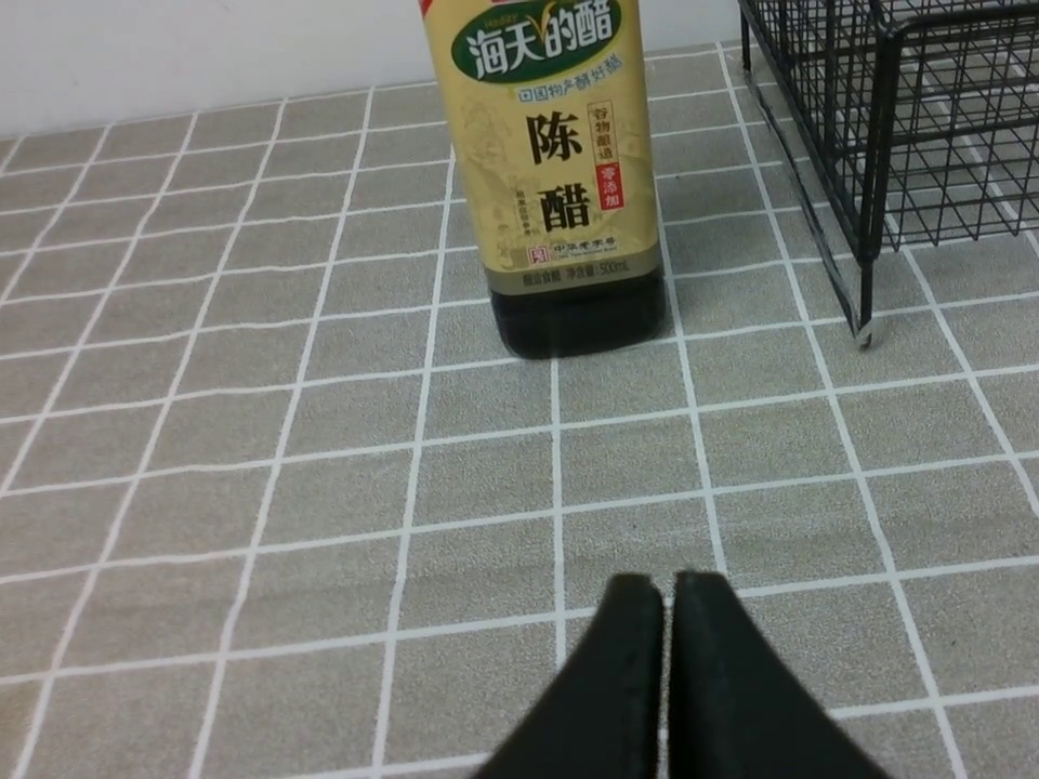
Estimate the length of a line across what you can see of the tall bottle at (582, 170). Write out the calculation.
True size ≈ 6.3 cm
Endpoints: (463, 182), (652, 163)
Size in pixels = √((652 − 463)² + (182 − 163)²) = 190 px
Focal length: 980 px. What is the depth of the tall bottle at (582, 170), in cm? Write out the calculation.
Distance = focal length × true size / size in pixels = 980 × 6.3 / 190 = 32.5 cm
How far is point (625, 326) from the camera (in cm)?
36.2
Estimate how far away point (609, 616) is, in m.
0.101
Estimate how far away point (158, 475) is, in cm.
33.6
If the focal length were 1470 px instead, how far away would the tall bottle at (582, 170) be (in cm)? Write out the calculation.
Distance = focal length × true size / size in pixels = 1470 × 6.3 / 190 = 48.7 cm
